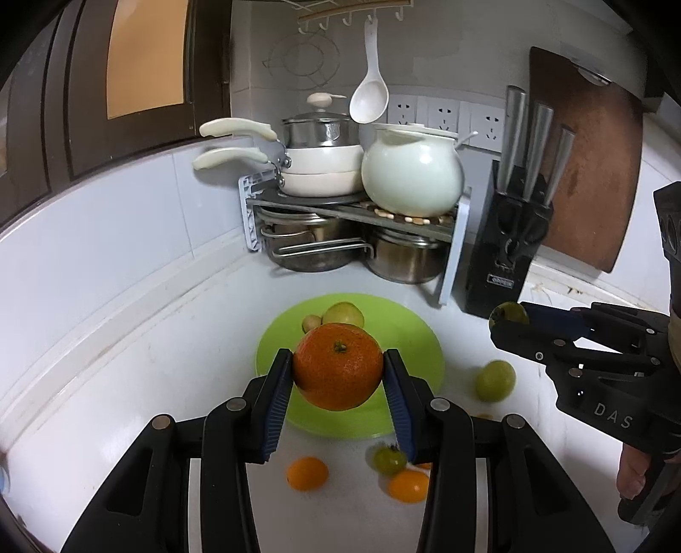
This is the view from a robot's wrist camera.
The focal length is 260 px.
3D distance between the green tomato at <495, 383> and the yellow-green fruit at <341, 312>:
19.5 cm
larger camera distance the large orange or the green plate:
the green plate
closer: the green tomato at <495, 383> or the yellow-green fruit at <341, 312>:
the green tomato
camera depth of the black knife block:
26.5 cm
